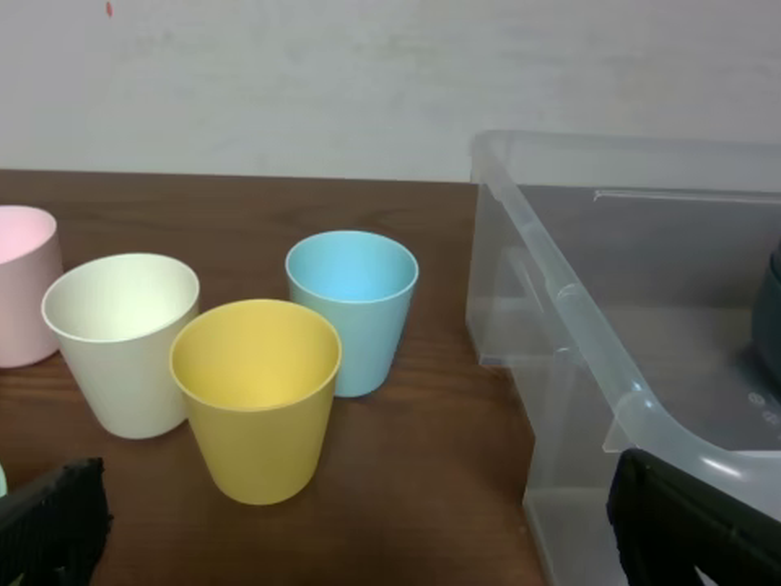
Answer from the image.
### On the image's horizontal axis, does the yellow cup at x=256, y=352 fall left or right of the container at x=632, y=225?
left

### If someone slid the container at x=632, y=225 over to the yellow cup at x=256, y=352, would it travel up or down in the frame?
down

